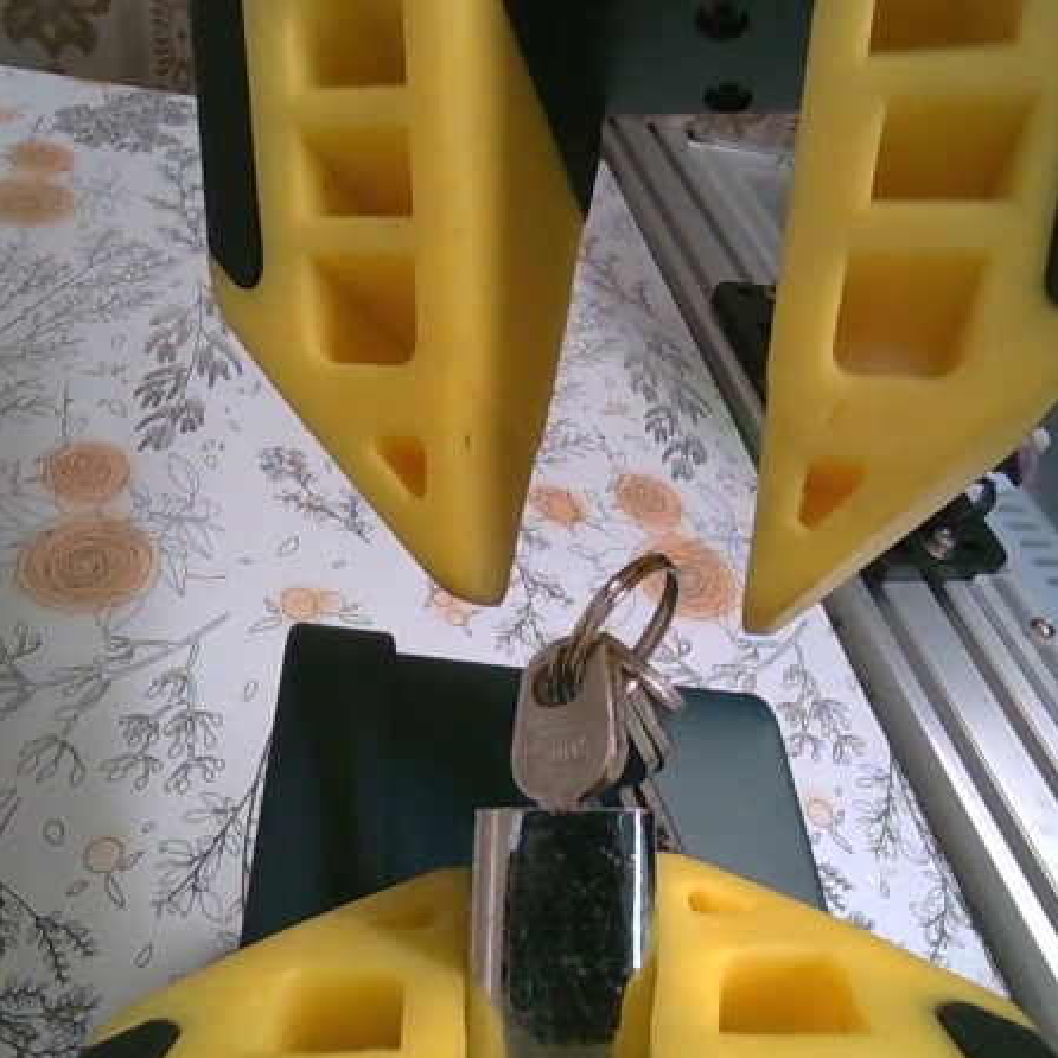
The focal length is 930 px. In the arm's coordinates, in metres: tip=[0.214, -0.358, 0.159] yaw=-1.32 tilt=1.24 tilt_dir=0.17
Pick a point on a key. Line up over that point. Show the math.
Key: pixel (575, 734)
Going straight down, the gripper lands at: (554, 908)
Offset right in the picture ≈ -0.001 m
Offset up in the picture ≈ 0.009 m
Picture right, in the arm's axes = (cos(yaw), sin(yaw)) = (cos(-1.32), sin(-1.32)) = (0.248, -0.969)
Picture up, in the arm's axes = (-sin(yaw), cos(yaw)) = (0.969, 0.248)
Move = offset right · picture right + offset up · picture up = -0.001 · (0.248, -0.969) + 0.009 · (0.969, 0.248) = (0.008, 0.003) m
Target = tip + move = (0.214, -0.358) + (0.008, 0.003) = (0.222, -0.355) m
Length of the move = √(0.008² + 0.003²) = 0.009 m
Lined up before the move (within 0.02 m)? 0.009 < 0.02, so yes
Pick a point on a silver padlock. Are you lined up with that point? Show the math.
Silver padlock: pixel (575, 952)
Going straight down, the gripper lands at: (554, 908)
Offset right in the picture ≈ -0.002 m
Offset up in the picture ≈ -0.012 m
Picture right, in the arm's axes = (cos(yaw), sin(yaw)) = (cos(-1.32), sin(-1.32)) = (0.248, -0.969)
Picture up, in the arm's axes = (-sin(yaw), cos(yaw)) = (0.969, 0.248)
Move = offset right · picture right + offset up · picture up = -0.002 · (0.248, -0.969) + (-0.012) · (0.969, 0.248) = (-0.012, -0.001) m
Target = tip + move = (0.214, -0.358) + (-0.012, -0.001) = (0.202, -0.359) m
Length of the move = √((-0.012)² + (-0.001)²) = 0.012 m
Lined up (within 0.02 m)? 0.012 < 0.02, so yes
